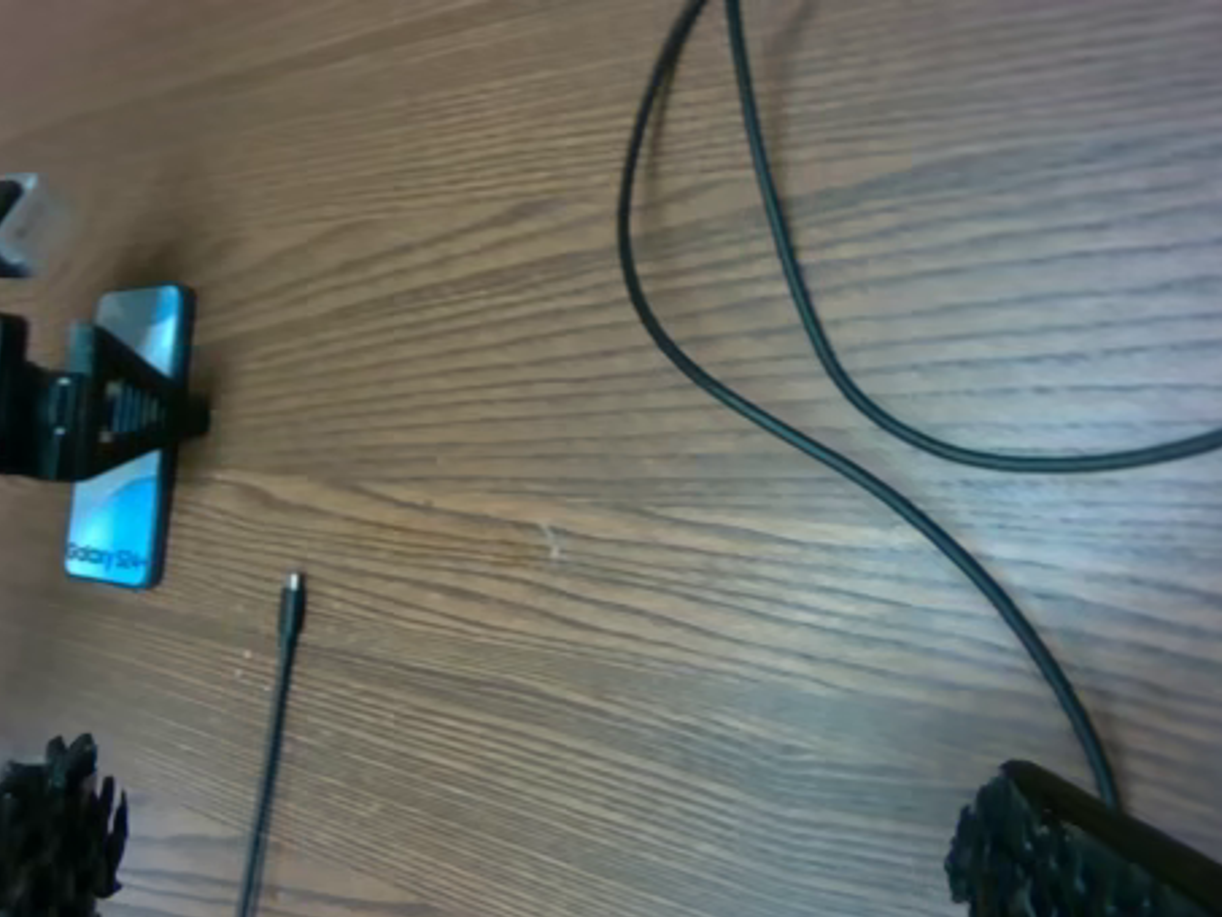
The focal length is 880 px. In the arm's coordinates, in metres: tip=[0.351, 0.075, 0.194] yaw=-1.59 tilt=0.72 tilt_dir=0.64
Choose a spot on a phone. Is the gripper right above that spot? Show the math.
Phone: pixel (120, 503)
Where the gripper would land: (867, 662)
Offset right in the picture ~ -0.365 m
Offset up in the picture ~ 0.064 m
Picture right, in the arm's axes = (cos(yaw), sin(yaw)) = (cos(-1.59), sin(-1.59)) = (-0.019, -1.000)
Picture up, in the arm's axes = (-sin(yaw), cos(yaw)) = (1.000, -0.019)
Move = offset right * picture right + offset up * picture up = -0.365 * (-0.019, -1.000) + 0.064 * (1.000, -0.019) = (0.071, 0.364) m
New position = tip + move = (0.351, 0.075) + (0.071, 0.364) = (0.422, 0.439) m
Distance to move = sqrt(0.071**2 + 0.364**2) = 0.371 m
Lined up (within 0.02 m)? 0.371 >= 0.02, so no
